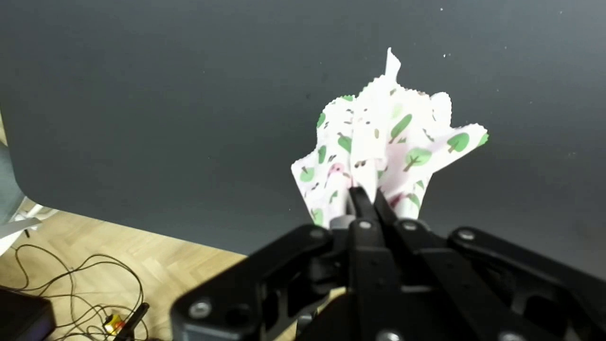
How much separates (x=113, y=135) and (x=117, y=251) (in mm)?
1420

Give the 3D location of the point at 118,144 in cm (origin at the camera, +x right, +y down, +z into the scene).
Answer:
(-33.1, -5.0, 61.6)

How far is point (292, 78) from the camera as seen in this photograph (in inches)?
20.54

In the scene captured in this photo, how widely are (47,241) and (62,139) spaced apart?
5.170ft

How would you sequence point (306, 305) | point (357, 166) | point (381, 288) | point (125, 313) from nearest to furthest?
point (381, 288) < point (306, 305) < point (357, 166) < point (125, 313)

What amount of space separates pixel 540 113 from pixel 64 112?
0.76 meters

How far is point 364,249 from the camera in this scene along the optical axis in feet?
0.34

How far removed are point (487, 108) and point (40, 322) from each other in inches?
98.13

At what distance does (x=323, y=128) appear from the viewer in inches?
7.57

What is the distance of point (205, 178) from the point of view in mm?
621

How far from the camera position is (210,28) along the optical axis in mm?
507

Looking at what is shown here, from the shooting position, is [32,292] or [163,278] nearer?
[163,278]

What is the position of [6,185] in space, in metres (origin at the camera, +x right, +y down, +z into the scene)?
(-0.955, 0.042, 1.115)

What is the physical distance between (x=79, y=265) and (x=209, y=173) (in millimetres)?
1713

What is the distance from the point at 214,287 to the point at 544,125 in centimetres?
55.9

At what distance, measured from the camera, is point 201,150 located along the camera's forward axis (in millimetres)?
597

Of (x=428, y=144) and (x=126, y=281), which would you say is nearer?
(x=428, y=144)

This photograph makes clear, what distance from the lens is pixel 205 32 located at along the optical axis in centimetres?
51.1

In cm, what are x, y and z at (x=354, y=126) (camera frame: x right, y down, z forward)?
(2.6, -2.4, 17.9)

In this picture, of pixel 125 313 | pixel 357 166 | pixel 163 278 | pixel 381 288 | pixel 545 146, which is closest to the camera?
pixel 381 288

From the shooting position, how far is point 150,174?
2.082 feet

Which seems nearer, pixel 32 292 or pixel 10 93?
pixel 10 93

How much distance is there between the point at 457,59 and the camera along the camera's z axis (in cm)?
47.8
